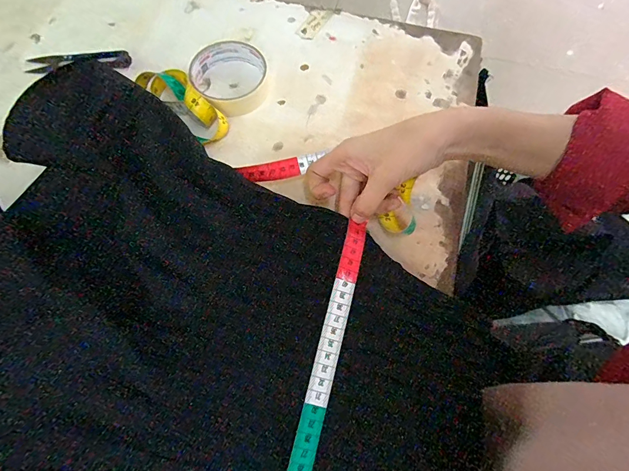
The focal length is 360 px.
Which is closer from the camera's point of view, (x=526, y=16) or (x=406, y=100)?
(x=406, y=100)

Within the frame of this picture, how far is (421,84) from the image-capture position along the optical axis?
0.40 meters

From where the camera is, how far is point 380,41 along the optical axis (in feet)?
1.40

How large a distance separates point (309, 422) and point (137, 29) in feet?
1.53

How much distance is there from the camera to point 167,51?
16.63 inches

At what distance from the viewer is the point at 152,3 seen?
443 millimetres

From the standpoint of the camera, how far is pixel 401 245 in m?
0.34

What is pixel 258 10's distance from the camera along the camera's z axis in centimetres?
44.3

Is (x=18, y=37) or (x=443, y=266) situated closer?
(x=443, y=266)

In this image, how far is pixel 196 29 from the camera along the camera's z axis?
43.1 cm

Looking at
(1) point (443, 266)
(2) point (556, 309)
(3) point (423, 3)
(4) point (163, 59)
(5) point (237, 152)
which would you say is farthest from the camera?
(3) point (423, 3)

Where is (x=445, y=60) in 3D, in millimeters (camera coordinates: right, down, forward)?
(151, -201, 415)

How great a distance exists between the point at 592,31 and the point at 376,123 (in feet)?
5.53

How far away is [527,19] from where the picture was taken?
153.3cm

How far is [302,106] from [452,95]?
16.7cm

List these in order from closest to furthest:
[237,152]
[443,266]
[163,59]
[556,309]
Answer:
1. [443,266]
2. [237,152]
3. [163,59]
4. [556,309]

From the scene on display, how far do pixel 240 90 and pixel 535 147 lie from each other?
0.30 metres

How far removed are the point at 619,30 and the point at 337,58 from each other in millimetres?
1675

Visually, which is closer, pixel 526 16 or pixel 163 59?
pixel 163 59

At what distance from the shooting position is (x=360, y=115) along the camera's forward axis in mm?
389

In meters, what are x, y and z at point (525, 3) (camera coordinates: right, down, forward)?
(0.873, -0.961, 1.500)

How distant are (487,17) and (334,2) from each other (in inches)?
26.86

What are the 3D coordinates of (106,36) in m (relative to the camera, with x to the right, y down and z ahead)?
(-0.247, -0.236, 0.428)
